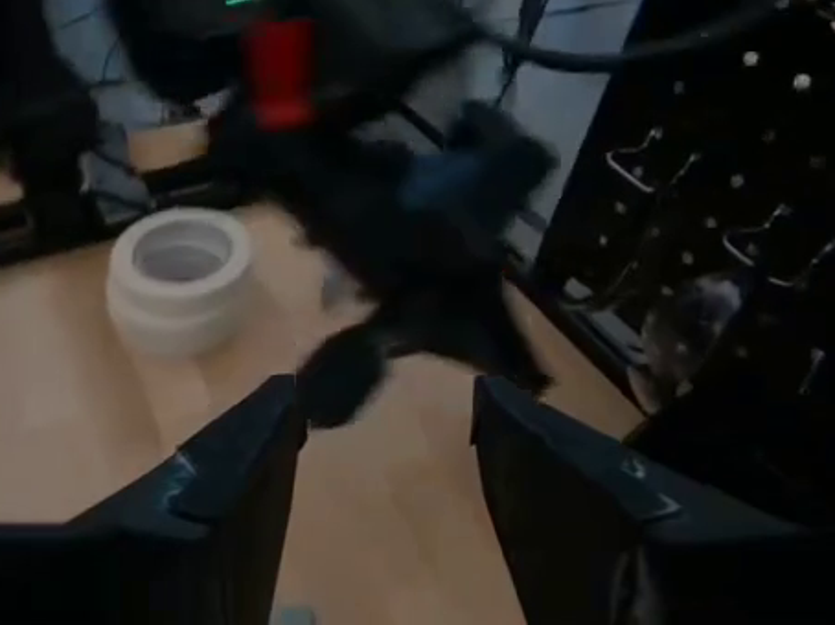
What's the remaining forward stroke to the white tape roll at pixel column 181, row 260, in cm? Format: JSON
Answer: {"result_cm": 40.2}
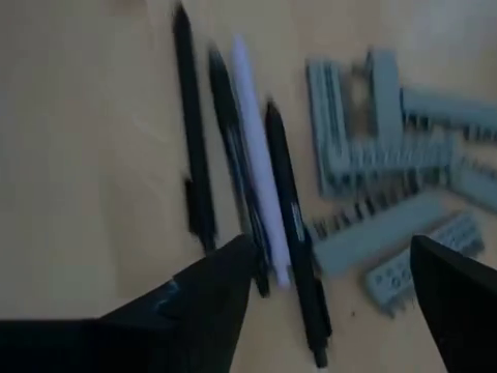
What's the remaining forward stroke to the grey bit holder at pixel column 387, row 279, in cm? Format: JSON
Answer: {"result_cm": 5.8}
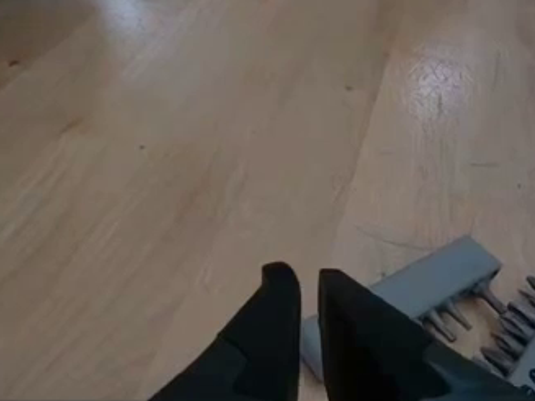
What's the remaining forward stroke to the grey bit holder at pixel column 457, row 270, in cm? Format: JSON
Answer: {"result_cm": 7.9}
